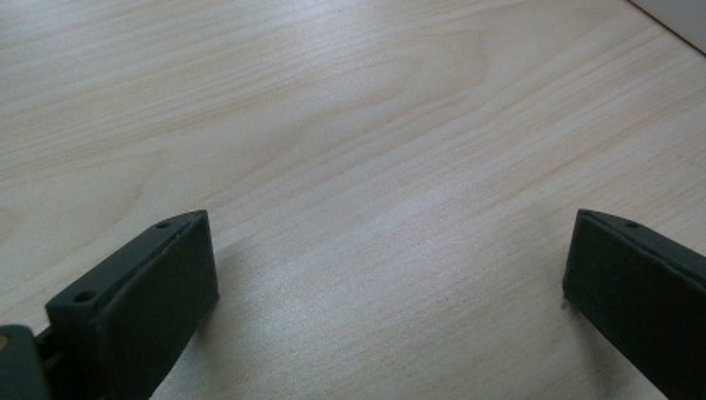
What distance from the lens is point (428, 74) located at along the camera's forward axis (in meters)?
0.15

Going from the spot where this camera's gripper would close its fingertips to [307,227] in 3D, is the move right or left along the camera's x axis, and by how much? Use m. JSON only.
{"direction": "left", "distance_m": 0.025}

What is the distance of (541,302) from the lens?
0.355 feet

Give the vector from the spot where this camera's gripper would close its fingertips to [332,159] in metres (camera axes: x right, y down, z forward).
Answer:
(-0.017, -0.022, 0.018)

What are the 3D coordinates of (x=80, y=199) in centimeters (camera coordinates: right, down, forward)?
(-9.4, 0.0, 12.4)

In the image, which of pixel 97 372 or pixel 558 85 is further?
pixel 558 85

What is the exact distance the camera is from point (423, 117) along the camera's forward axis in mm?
140

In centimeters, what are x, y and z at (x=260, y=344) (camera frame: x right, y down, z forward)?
(-2.6, 4.1, 10.2)

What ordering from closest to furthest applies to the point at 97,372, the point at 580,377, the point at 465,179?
1. the point at 97,372
2. the point at 580,377
3. the point at 465,179

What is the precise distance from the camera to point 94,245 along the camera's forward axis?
116 mm

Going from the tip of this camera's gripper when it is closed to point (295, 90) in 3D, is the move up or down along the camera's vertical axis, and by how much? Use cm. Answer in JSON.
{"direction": "up", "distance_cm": 5.2}

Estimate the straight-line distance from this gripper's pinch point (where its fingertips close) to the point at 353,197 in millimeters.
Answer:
17

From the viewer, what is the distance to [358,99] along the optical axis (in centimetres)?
14.4

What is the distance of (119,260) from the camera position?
2.51 inches

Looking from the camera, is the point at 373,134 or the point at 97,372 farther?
the point at 373,134

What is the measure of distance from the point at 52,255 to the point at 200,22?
115 millimetres

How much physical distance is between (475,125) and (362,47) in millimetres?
61

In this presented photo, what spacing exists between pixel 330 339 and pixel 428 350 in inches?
1.10

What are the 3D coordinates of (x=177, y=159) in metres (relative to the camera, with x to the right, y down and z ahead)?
(-0.064, -0.015, 0.131)

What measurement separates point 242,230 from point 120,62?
0.10 metres

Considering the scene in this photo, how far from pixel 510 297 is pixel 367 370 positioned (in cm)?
4.8

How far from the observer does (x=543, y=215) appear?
0.12 metres

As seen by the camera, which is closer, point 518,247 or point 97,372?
point 97,372

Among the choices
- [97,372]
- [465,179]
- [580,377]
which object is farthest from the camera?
[465,179]

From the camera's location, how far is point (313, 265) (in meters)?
0.11

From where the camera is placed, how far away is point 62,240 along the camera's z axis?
11.7cm
